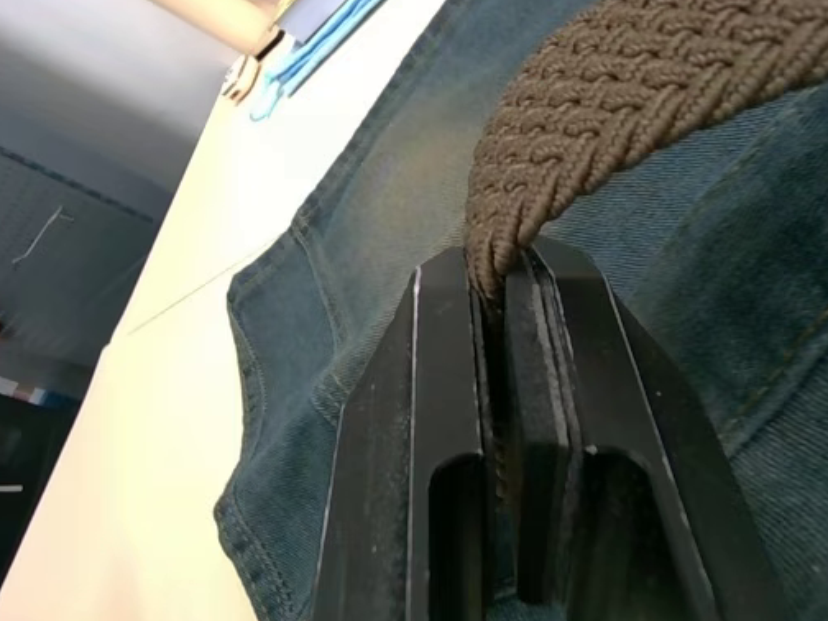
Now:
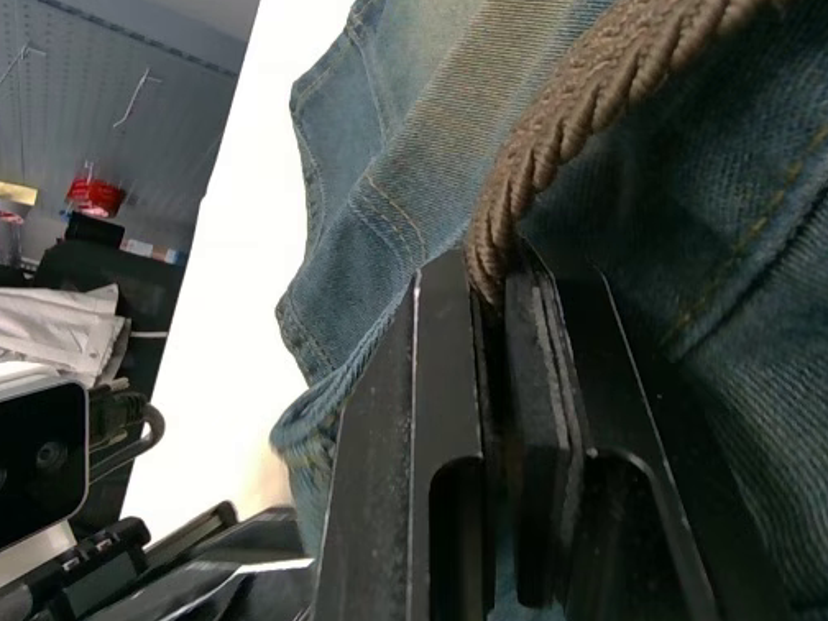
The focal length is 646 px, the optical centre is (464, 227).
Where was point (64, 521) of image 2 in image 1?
out of view
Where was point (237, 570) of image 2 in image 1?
out of view
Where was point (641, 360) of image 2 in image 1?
on the gripper
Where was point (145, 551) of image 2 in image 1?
out of view
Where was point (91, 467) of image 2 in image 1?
out of view
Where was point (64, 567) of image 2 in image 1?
out of view
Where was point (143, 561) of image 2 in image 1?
out of view
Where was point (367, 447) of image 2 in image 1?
on the gripper
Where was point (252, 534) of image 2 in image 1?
out of view
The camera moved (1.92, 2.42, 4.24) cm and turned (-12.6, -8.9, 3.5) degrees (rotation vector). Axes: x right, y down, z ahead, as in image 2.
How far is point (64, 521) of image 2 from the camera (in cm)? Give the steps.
In image 1: out of view, so can't triangulate
Estimated depth ≈ 18.7 cm
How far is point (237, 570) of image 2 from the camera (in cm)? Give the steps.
In image 1: out of view, so can't triangulate
Estimated depth ≈ 14.4 cm
